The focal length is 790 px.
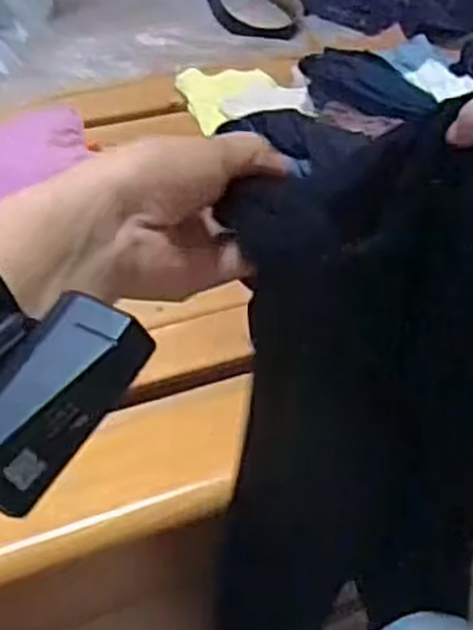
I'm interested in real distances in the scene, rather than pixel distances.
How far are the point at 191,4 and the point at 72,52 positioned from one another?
0.243 meters

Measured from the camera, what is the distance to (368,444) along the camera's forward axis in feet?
2.463

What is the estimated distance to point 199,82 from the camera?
1.240m

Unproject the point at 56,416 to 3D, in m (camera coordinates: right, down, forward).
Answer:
(-0.055, 0.031, 0.245)

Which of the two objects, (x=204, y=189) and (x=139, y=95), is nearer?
(x=204, y=189)

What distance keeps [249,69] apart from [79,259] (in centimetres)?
105.0

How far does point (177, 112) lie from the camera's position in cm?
118.7

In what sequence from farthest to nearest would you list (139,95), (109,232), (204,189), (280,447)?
1. (139,95)
2. (280,447)
3. (204,189)
4. (109,232)

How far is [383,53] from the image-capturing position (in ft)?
3.841

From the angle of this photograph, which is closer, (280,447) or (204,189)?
(204,189)

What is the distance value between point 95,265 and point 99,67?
104.2 cm

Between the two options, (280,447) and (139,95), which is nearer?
(280,447)

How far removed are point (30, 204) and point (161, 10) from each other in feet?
3.837

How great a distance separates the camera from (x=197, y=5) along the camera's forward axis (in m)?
1.371

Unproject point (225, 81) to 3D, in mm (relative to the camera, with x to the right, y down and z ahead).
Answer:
(-15, -363, 1241)

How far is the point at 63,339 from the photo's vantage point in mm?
254

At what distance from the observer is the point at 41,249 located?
0.286 metres

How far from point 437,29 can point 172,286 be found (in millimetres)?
1186

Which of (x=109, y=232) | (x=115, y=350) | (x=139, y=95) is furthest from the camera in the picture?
(x=139, y=95)

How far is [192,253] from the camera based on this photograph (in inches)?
13.42

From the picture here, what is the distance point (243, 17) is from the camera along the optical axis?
135.6cm

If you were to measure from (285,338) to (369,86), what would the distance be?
1.564 feet

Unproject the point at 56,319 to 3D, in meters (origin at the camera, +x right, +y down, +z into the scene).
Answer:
(-0.058, 0.002, 0.260)
